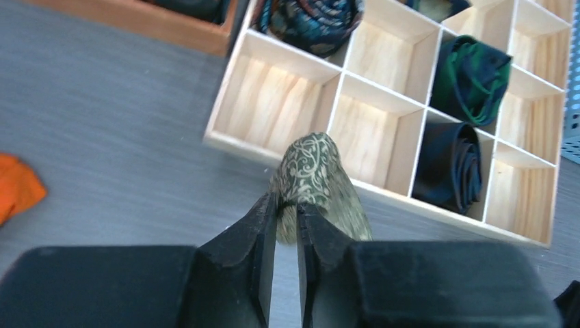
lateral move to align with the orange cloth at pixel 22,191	9 in left.
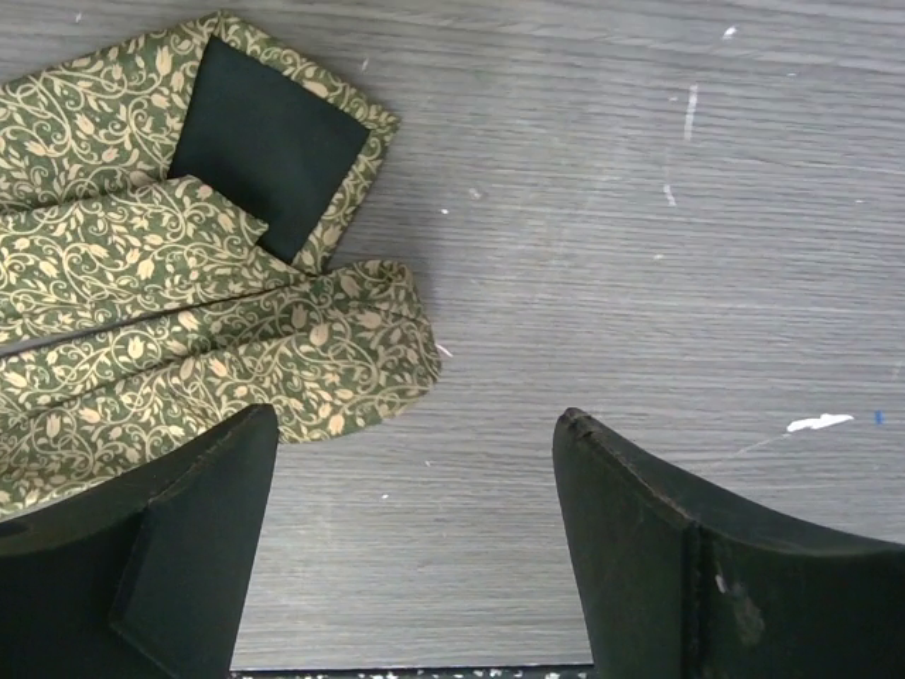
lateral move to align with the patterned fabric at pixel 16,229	5 in left.
